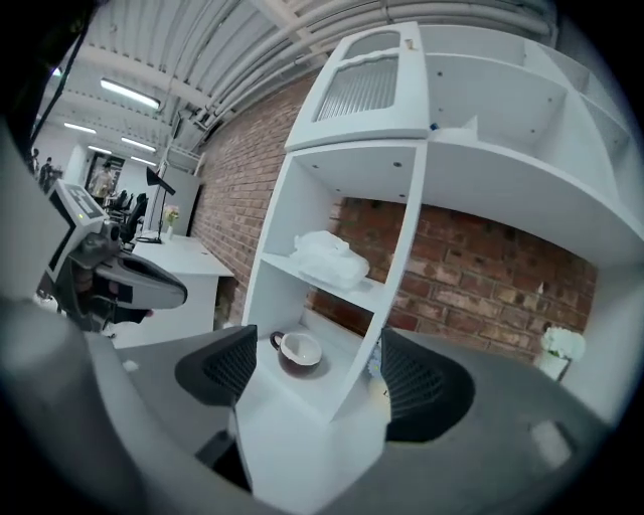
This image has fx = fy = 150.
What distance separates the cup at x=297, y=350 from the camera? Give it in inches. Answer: 13.2 in.
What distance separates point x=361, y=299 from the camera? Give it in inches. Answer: 7.8 in.
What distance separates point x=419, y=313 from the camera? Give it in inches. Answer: 15.7 in.
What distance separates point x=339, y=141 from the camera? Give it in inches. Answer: 9.5 in.
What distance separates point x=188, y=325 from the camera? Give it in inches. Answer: 27.0 in.
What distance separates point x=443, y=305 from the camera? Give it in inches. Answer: 14.4 in.
